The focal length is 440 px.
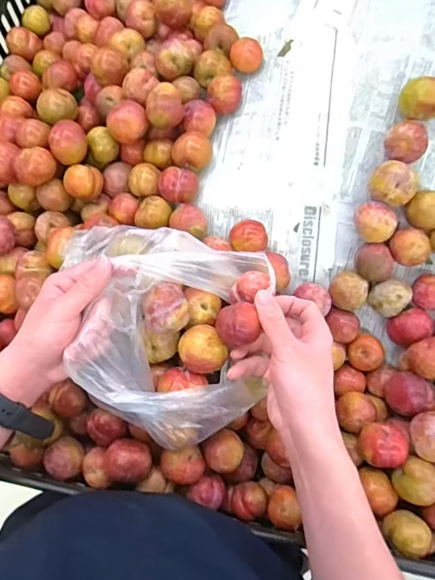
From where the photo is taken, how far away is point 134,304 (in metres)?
0.39

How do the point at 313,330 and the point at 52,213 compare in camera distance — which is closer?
the point at 313,330

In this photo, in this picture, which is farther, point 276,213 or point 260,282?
point 276,213

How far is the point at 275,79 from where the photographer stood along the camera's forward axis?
21.25 inches

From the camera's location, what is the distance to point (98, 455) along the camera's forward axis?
471 millimetres

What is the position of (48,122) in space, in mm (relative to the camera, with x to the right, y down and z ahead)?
(-209, -207, 536)

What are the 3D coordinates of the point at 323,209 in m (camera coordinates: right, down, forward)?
(0.123, -0.094, 0.518)

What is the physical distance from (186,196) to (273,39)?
243 millimetres

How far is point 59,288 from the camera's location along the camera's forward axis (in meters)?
0.39

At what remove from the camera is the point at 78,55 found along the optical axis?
1.969 ft

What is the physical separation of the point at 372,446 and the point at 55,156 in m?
0.47

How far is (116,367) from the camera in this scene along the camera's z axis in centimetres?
39.1

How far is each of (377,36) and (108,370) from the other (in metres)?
0.46

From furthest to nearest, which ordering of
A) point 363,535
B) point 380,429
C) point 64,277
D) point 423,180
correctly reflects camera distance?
1. point 423,180
2. point 380,429
3. point 64,277
4. point 363,535

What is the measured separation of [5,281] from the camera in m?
0.49

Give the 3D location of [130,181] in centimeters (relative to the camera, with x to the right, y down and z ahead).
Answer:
(-10.4, -12.9, 52.2)

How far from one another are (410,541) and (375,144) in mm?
413

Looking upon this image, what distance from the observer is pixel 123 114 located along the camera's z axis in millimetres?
506

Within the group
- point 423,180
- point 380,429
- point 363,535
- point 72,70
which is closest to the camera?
point 363,535

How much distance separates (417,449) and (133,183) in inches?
16.54

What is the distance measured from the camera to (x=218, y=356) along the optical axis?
0.40m

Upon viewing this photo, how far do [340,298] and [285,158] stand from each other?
172 millimetres
